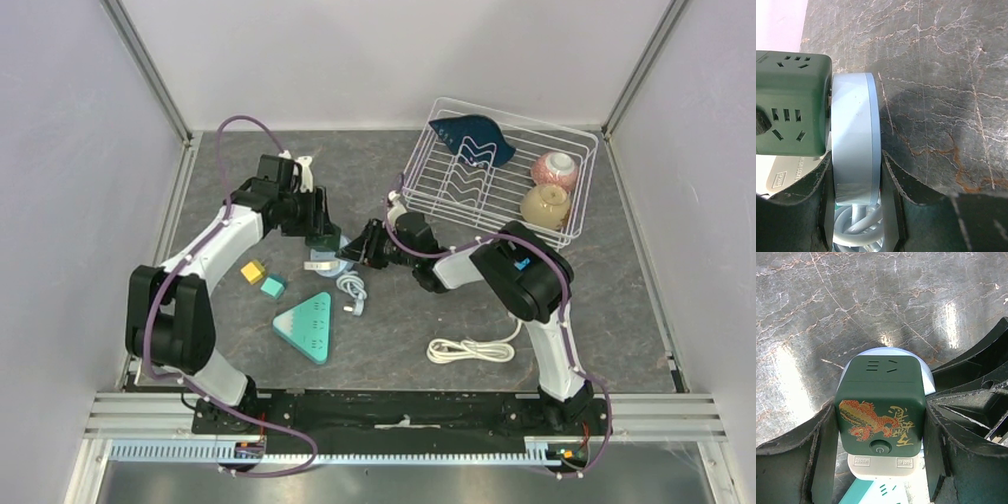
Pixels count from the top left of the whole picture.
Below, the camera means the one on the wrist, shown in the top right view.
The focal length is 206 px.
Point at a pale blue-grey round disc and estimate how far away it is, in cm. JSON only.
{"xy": [855, 136], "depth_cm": 11.4}
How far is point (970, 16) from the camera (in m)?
0.126
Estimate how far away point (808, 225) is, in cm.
6.4
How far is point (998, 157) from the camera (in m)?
0.109
